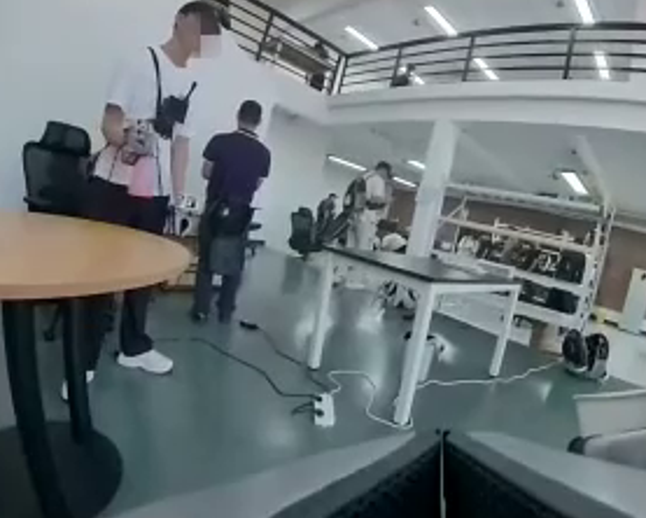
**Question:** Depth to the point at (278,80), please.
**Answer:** 479.5 centimetres

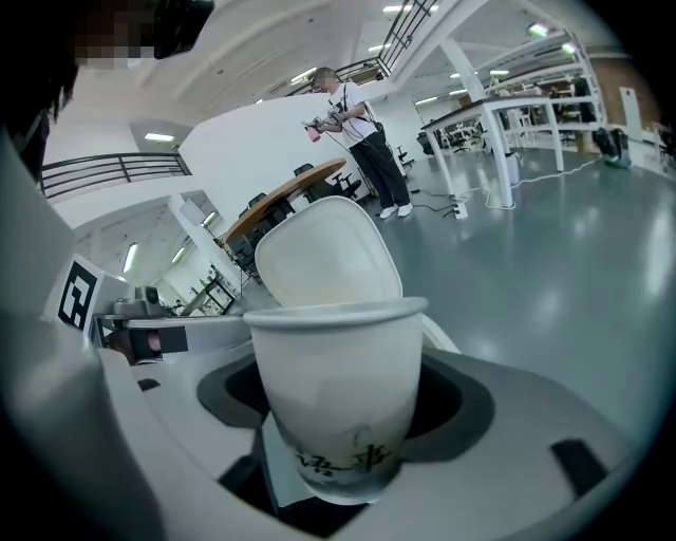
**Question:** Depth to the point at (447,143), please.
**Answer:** 461.5 centimetres

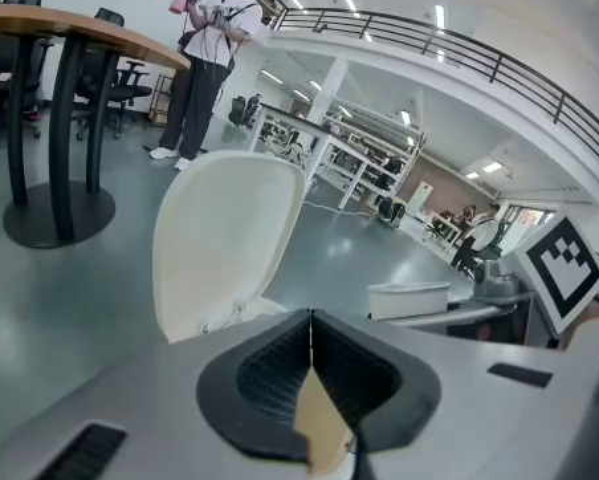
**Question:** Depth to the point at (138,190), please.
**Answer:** 98.9 centimetres

